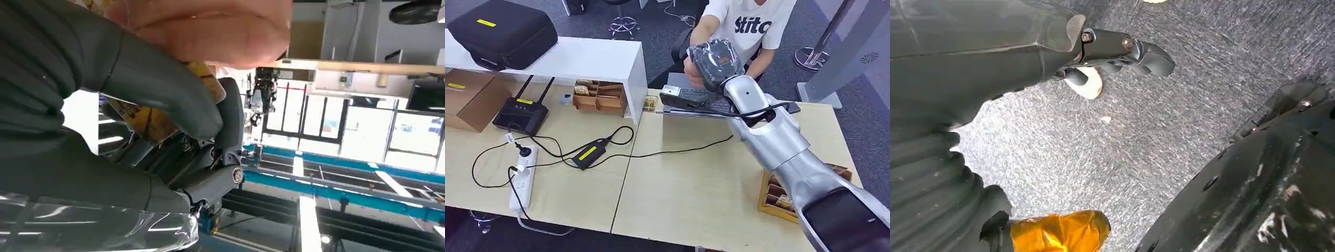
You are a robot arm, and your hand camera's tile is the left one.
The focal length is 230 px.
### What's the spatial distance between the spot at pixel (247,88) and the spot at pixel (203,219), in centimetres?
around 283.4 centimetres

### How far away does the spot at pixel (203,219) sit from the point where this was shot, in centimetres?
around 219.4 centimetres

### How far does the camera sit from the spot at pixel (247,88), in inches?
around 173.0 inches

